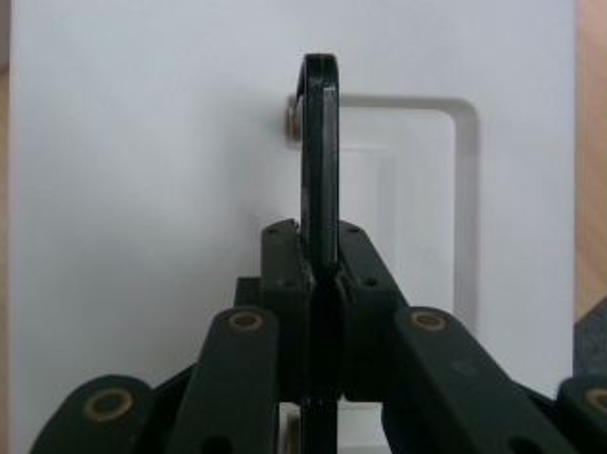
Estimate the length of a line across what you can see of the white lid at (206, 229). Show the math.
Physical size: about 20.9 cm
Opposite edges: (10, 229), (571, 229)
Apparent size = 571 - 10 = 561 px
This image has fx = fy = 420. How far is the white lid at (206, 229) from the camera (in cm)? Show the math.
Distance from the camera = focal length * physical size / apparent size = 420 * 20.9 / 561 = 15.6 cm
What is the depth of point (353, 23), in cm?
15.7
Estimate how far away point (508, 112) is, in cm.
16.4
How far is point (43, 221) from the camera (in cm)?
13.8
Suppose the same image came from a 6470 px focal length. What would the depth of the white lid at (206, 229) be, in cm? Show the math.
Distance from the camera = focal length * physical size / apparent size = 6470 * 20.9 / 561 = 241.0 cm
